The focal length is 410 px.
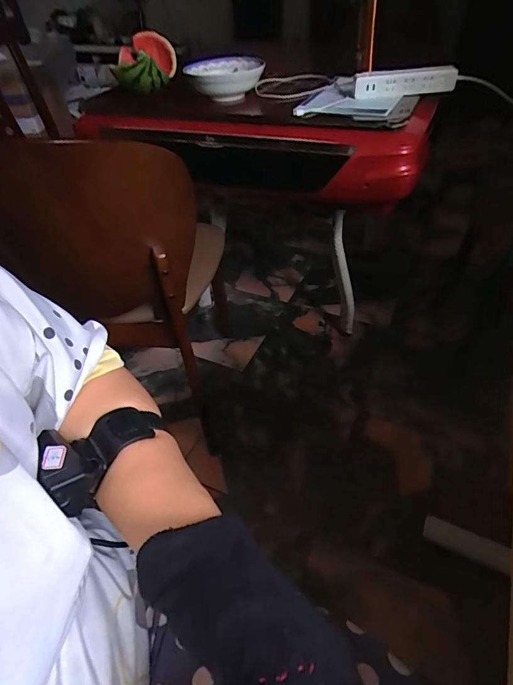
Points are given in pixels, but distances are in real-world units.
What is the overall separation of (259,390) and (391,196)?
2.332 ft

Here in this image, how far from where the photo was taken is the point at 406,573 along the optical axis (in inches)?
36.88

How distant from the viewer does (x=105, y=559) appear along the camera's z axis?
1.245 ft

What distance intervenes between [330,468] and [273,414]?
24.7cm

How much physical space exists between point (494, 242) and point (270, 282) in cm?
82.5

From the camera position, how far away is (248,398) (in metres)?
1.325

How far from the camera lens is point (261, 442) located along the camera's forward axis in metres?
1.212

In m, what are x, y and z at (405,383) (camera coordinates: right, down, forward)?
(0.487, 0.135, 1.350)

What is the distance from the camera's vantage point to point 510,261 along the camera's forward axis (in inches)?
49.15

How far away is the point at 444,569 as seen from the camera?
0.915 metres

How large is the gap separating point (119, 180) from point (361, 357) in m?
1.046

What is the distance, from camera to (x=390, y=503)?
104.7cm

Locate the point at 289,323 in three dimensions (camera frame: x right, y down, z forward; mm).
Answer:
(125, -70, 1560)

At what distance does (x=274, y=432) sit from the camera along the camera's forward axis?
1233mm

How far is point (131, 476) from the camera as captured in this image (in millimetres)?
281

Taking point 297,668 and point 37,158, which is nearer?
point 297,668

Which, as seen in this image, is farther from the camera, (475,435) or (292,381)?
(292,381)

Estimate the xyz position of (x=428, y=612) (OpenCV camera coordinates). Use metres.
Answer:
(0.364, 0.570, 0.872)

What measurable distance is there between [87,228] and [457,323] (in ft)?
3.902

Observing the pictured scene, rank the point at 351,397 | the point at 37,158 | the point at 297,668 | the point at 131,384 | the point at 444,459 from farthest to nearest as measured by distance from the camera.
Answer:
the point at 351,397 > the point at 444,459 > the point at 37,158 > the point at 131,384 > the point at 297,668

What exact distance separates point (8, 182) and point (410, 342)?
4.179 ft

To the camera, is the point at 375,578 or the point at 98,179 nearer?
the point at 98,179

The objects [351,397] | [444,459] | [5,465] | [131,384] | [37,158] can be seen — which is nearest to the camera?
[5,465]
